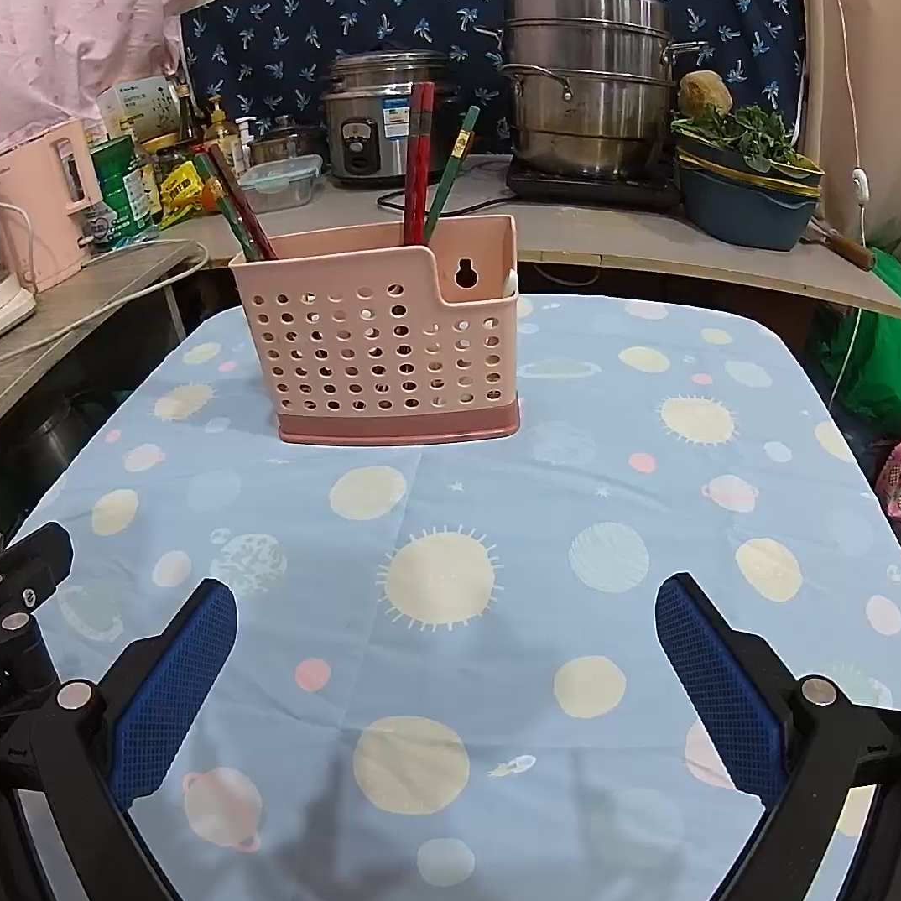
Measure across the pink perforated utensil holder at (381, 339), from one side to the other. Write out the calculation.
Actual span ≈ 15.9 cm
Edge pixels: (371, 225), (386, 443)
Span in pixels = √((386 - 371)² + (443 - 225)²) = 219 px
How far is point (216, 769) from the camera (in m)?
0.200
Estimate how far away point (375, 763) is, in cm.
20.7
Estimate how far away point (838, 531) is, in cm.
27.8
